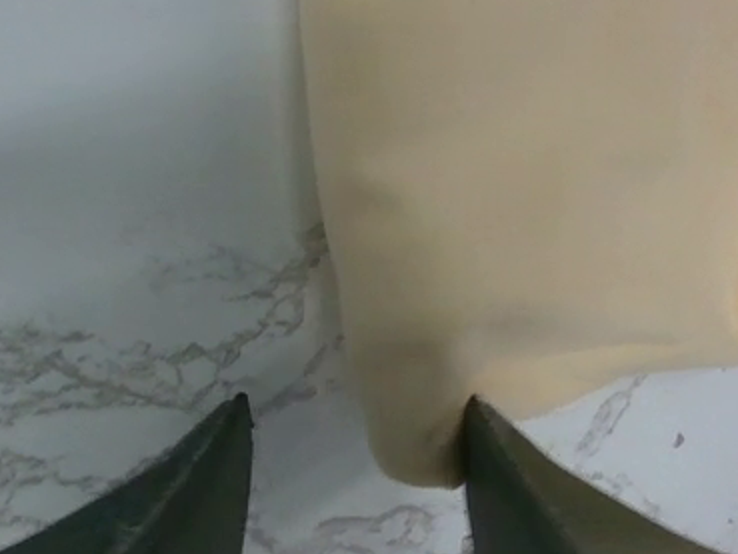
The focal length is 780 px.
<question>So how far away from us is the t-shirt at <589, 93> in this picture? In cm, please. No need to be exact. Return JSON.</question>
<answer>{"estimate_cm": 16}</answer>
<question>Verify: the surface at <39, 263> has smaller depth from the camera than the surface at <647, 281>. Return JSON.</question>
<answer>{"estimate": true}</answer>
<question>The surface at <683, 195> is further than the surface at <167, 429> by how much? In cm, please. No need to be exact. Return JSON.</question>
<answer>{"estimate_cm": 4}</answer>
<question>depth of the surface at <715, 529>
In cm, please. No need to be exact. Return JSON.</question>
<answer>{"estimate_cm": 27}</answer>
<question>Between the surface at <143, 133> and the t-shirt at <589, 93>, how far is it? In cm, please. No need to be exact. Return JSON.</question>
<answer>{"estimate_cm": 9}</answer>
